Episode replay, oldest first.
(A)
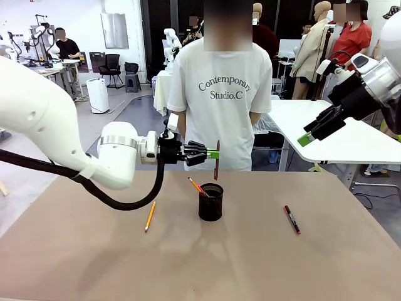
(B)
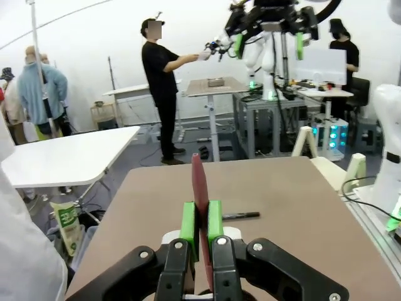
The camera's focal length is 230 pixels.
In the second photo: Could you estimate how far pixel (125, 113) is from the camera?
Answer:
4.05 m.
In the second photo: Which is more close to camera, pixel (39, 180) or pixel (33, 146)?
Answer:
Pixel (39, 180).
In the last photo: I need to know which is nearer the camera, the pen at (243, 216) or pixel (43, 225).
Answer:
The pen at (243, 216).
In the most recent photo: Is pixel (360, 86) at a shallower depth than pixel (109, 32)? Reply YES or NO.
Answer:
YES.
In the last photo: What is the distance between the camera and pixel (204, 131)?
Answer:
3.73 m.
